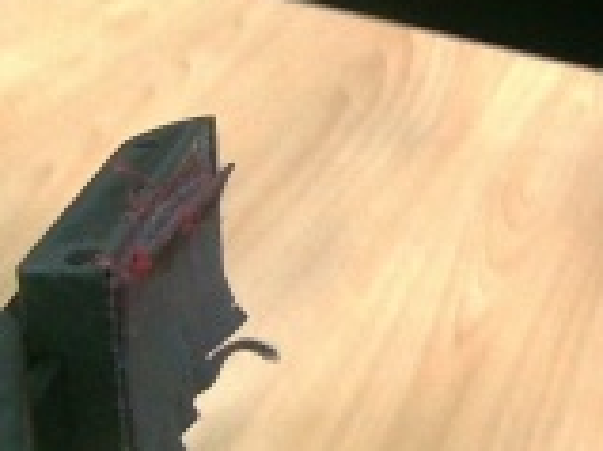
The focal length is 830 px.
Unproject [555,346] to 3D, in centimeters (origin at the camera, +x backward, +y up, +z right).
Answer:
(-32.6, -4.8, 10.2)

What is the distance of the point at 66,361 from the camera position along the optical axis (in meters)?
0.074

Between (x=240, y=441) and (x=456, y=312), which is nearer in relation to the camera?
(x=240, y=441)

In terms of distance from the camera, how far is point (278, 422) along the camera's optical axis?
0.302 meters

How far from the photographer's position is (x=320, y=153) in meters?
0.429

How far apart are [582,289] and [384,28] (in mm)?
254

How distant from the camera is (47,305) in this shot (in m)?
0.073

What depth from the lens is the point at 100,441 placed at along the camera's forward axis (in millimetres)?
77

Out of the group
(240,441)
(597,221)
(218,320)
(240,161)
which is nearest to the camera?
(218,320)

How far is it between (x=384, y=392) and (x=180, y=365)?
0.764 feet

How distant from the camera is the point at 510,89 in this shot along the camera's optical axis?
47.7 cm

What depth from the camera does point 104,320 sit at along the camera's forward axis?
7.2 centimetres

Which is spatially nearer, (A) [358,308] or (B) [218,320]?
(B) [218,320]

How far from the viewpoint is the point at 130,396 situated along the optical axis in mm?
76

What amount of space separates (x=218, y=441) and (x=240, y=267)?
0.087m

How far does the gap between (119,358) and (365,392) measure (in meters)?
0.247

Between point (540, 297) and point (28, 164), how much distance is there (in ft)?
0.845

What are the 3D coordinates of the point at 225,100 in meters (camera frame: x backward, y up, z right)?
(-0.469, 0.071, -0.042)

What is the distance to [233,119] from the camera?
455 millimetres

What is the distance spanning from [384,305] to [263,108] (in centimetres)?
16.3

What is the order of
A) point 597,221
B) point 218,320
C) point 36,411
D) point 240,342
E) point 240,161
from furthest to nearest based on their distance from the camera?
point 240,161 → point 597,221 → point 240,342 → point 218,320 → point 36,411

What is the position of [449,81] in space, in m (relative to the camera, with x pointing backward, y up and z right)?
(-0.485, 0.087, 0.089)

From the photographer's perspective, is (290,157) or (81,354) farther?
(290,157)
